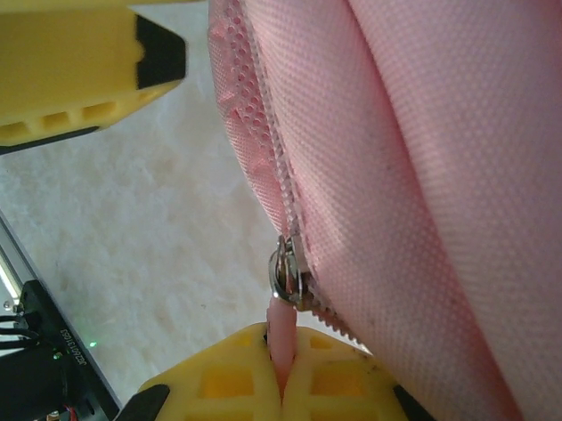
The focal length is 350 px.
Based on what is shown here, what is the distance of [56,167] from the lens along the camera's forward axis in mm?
338

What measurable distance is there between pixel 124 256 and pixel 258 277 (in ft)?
0.440

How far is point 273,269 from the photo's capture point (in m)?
0.072

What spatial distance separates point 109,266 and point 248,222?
15.3cm

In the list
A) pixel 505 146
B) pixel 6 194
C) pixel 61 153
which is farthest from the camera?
pixel 6 194

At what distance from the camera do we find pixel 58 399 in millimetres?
305

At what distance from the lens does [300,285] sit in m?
0.067

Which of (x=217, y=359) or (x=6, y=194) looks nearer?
(x=217, y=359)

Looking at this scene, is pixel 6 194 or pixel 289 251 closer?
pixel 289 251

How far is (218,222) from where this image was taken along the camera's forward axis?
0.734ft

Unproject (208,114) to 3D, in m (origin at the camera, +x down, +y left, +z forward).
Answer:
(-0.062, 0.046, 0.226)

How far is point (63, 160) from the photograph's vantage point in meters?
0.330

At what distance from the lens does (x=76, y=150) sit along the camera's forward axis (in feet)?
1.042

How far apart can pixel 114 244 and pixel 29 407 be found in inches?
6.02

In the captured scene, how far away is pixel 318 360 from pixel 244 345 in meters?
0.018

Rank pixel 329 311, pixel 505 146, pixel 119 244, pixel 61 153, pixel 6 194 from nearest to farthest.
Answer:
pixel 505 146
pixel 329 311
pixel 119 244
pixel 61 153
pixel 6 194

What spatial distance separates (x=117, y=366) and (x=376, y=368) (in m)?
0.289

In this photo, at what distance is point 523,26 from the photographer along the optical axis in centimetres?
4.8

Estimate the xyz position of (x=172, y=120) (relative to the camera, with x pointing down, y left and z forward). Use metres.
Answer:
(-0.063, 0.076, 0.246)

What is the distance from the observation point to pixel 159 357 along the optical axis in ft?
0.849

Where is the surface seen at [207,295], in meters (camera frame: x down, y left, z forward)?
(0.056, 0.048, 0.230)

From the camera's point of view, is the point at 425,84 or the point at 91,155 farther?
the point at 91,155

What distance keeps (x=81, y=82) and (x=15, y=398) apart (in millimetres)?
306
